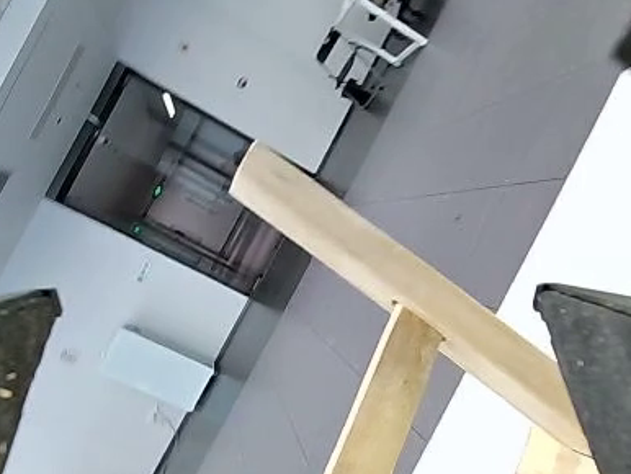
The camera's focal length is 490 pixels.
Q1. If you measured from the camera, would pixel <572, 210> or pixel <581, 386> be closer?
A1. pixel <581, 386>

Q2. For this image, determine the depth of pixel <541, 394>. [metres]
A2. about 0.219 metres

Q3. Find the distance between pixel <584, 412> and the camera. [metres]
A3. about 0.076 metres

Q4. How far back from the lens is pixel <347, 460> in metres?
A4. about 0.203 metres

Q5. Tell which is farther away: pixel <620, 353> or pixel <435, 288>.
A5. pixel <435, 288>

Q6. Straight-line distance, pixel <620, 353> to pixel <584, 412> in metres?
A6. about 0.015 metres

